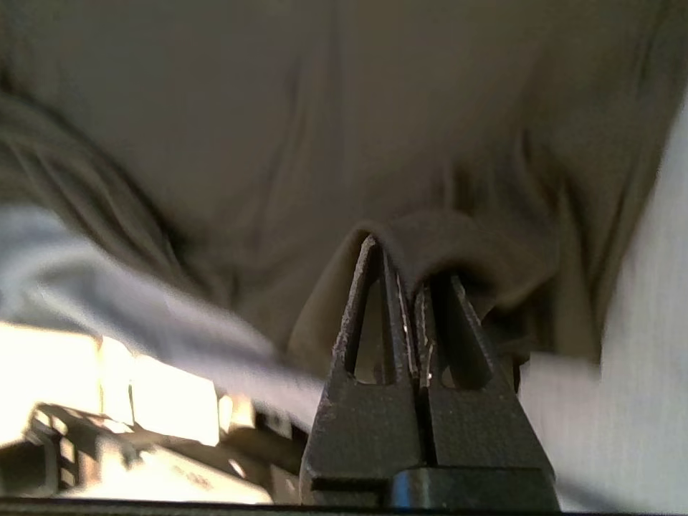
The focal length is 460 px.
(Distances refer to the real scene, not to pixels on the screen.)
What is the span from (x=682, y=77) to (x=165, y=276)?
1.066 ft

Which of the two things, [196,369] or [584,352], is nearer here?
[584,352]

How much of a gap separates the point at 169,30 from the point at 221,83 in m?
0.065

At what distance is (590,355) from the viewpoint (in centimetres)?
20.0

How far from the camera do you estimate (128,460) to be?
0.619m

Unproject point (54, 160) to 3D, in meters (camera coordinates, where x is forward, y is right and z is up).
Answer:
(0.410, -0.254, 0.085)

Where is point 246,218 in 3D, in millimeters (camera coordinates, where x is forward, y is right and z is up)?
(311, -65, 26)

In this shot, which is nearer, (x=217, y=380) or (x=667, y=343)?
(x=667, y=343)

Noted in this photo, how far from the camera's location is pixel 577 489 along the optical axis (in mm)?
221

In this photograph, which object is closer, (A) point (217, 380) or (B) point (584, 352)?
(B) point (584, 352)

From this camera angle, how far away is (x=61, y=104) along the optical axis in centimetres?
42.0

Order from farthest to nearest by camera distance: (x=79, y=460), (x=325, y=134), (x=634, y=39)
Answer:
(x=79, y=460) > (x=325, y=134) > (x=634, y=39)

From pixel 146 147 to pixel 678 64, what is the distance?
339 millimetres

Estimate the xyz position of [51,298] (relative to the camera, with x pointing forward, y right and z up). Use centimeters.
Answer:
(44.1, -27.6, -3.8)

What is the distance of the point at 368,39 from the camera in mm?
244

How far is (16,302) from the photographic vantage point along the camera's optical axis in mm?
471

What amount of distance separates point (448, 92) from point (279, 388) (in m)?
0.202

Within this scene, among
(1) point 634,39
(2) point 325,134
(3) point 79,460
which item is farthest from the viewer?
(3) point 79,460

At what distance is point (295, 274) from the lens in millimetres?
275

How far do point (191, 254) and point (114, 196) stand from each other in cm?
9.1

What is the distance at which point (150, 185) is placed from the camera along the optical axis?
361 mm

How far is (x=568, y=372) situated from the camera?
0.215 m

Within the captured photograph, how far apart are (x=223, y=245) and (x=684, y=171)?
0.265m
